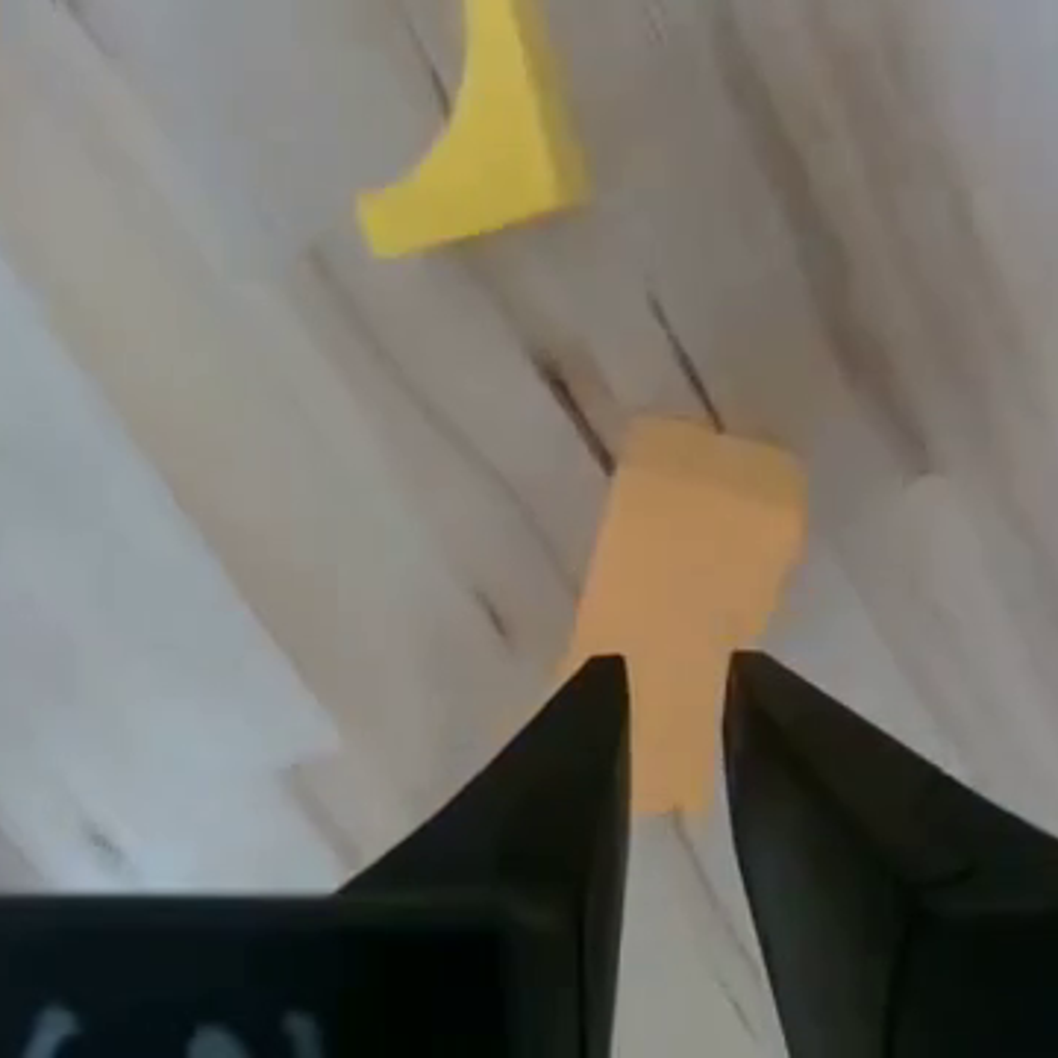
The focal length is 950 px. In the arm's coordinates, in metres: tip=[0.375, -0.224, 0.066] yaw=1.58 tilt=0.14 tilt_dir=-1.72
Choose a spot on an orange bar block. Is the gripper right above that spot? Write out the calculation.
Orange bar block: pixel (706, 509)
Going straight down, the gripper lands at: (696, 536)
Error right in the picture ≈ 0.001 m
Error up in the picture ≈ 0.004 m
Picture right, in the arm's axes = (cos(yaw), sin(yaw)) = (cos(1.58), sin(1.58)) = (-0.009, 1.000)
Picture up, in the arm's axes = (-sin(yaw), cos(yaw)) = (-1.000, -0.009)
Move = error right × picture right + error up × picture up = 0.001 × (-0.009, 1.000) + 0.004 × (-1.000, -0.009) = (-0.004, 0.001) m
Target = tip + move = (0.375, -0.224) + (-0.004, 0.001) = (0.371, -0.223) m
Distance to move = √((-0.004)² + 0.001²) = 0.004 m
Lined up (within 0.02 m)? 0.004 < 0.02, so yes
